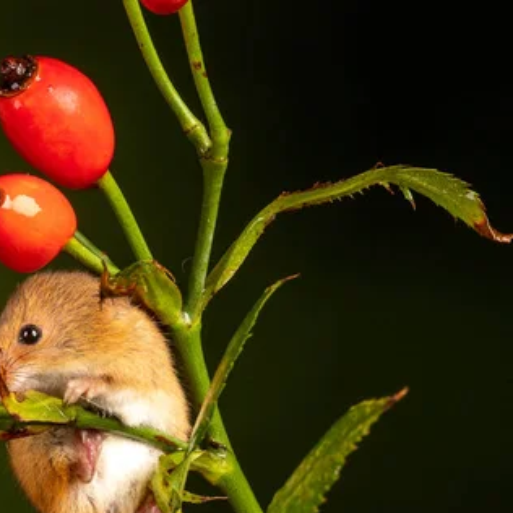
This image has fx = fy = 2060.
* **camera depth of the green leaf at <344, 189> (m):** 0.254
